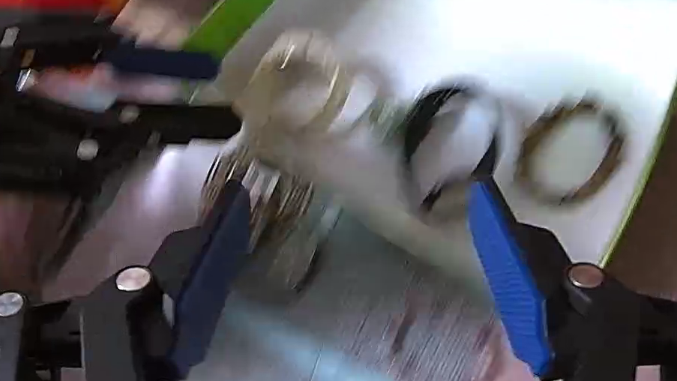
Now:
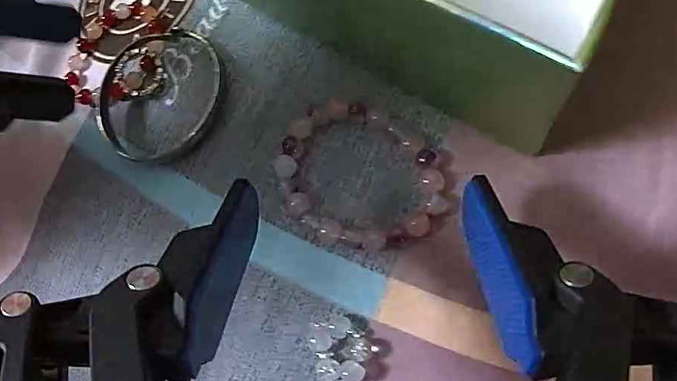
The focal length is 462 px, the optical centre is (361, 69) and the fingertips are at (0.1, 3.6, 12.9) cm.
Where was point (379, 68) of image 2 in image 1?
[453, 280]
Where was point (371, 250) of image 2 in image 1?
out of view
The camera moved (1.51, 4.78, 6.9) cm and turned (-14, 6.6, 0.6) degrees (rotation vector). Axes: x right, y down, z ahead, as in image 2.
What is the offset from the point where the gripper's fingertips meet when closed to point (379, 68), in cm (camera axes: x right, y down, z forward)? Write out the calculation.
Same point in image 1: (453, 280)
Lens distortion: too large to triangulate
Estimated depth ≈ 15.7 cm
Right of the camera = (x - centre x) · depth / focal length = (379 - 361) · 15.7 / 462 = 0.6 cm
Down from the camera = (y - centre y) · depth / focal length = (68 - 69) · 15.7 / 462 = 0.0 cm
Offset = (right, down, depth) - fingertips = (0.6, 0.0, 15.7) - (0.1, 3.6, 12.9) = (0.5, -3.6, 2.8) cm
If I closed now, would that point be between the fingertips? no
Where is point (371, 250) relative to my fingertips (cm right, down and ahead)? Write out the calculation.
Same point in image 1: out of view, so can't triangulate
Estimated depth ≈ 14.0 cm
Right of the camera ≈ 0.3 cm
Down from the camera ≈ 5.8 cm
Offset = (right, down, depth) - fingertips = (0.3, 5.8, 14.0) - (0.1, 3.6, 12.9) = (0.2, 2.2, 1.1) cm
If I closed now, would that point be between the fingertips? no
